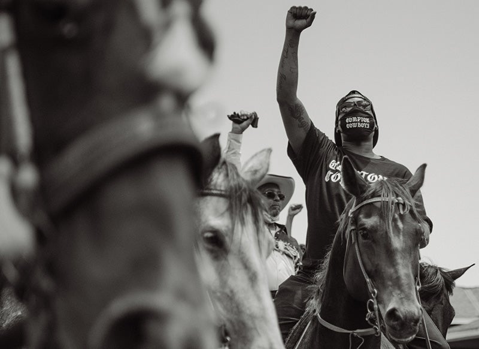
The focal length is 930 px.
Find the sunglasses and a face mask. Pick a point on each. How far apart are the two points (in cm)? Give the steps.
Sunglasses: at (356, 103), depth ≈ 426.2 cm
Face mask: at (357, 124), depth ≈ 421.0 cm
Difference in the image plane ≈ 9.9 cm
Depth difference = 426.2 − 421.0 = 5.2 cm
Distance = √(difference in the image plane² + depth difference²) = √(9.9² + 5.2²) = 11.2 cm
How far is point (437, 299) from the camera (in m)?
4.543
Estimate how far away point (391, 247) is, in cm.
354.7
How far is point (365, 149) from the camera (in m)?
4.274
